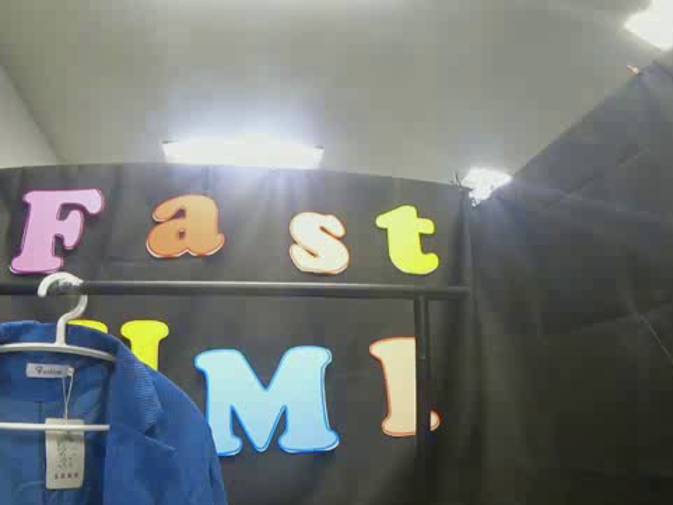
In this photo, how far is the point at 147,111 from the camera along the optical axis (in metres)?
2.590

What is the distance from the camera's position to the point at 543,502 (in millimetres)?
810

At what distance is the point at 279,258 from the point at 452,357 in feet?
1.887

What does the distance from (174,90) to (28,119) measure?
1069 mm

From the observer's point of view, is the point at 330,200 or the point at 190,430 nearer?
the point at 190,430

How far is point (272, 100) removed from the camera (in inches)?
104.37

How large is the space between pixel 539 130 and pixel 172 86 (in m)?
2.410

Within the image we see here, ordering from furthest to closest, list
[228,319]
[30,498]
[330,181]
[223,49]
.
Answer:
[223,49]
[330,181]
[228,319]
[30,498]

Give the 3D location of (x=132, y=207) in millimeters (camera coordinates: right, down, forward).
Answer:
(-586, -168, 1220)

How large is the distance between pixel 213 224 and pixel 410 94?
1908 millimetres

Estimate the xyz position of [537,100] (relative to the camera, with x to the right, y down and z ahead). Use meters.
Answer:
(1.311, -1.171, 2.584)

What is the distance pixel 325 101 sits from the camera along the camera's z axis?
269.2 centimetres

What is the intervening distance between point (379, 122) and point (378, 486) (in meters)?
2.530

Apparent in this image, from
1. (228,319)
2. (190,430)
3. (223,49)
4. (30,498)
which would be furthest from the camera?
(223,49)

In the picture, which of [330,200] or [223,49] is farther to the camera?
[223,49]

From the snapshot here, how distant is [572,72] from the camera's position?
229.7 cm

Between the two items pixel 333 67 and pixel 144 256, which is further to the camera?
pixel 333 67

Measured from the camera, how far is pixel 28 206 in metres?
1.136

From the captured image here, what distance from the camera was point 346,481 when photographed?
3.094 ft

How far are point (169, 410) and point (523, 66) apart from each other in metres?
2.730

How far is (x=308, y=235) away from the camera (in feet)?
4.255

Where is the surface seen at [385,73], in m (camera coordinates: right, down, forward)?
(0.310, -1.207, 2.466)

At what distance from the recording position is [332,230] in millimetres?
1329
